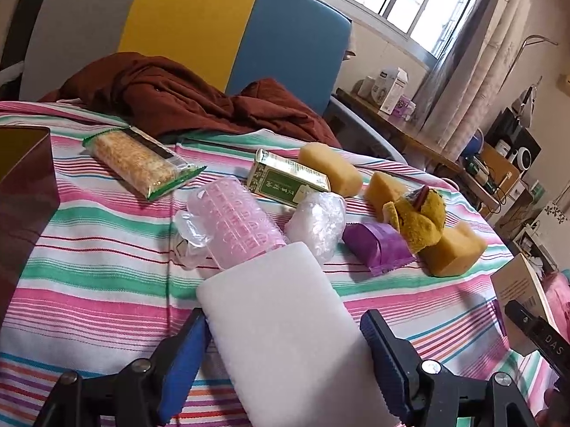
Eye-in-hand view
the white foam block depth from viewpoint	102mm
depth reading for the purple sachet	202mm
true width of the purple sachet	52mm
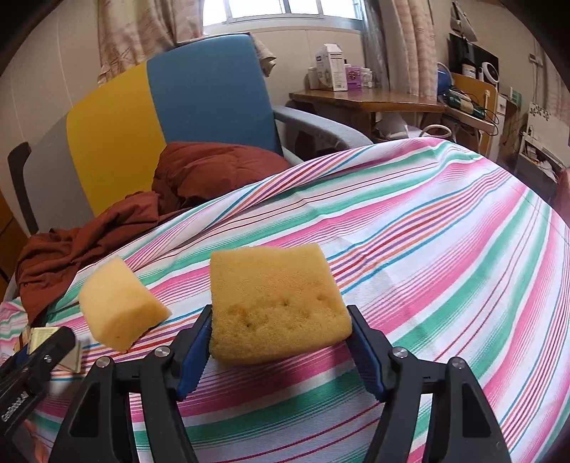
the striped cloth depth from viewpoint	149mm
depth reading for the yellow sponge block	103mm
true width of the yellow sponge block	65mm
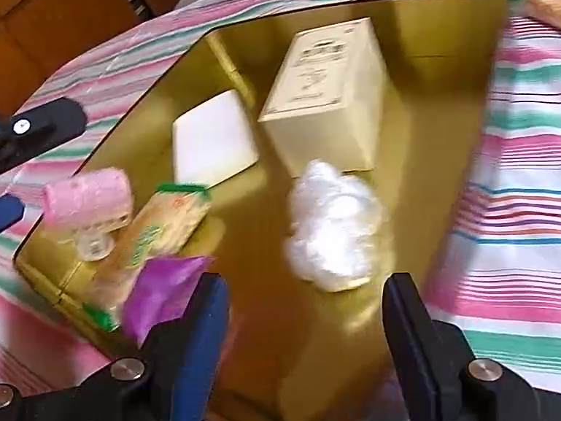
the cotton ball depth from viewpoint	198mm
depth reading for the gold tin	204mm
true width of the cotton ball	41mm
